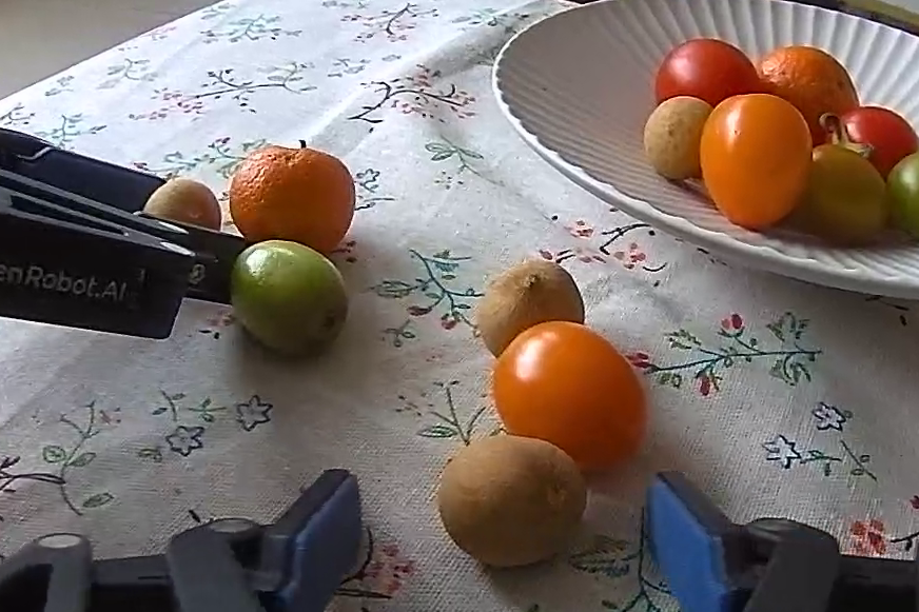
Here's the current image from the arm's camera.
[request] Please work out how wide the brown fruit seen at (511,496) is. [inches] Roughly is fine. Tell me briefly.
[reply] About 1 inch.
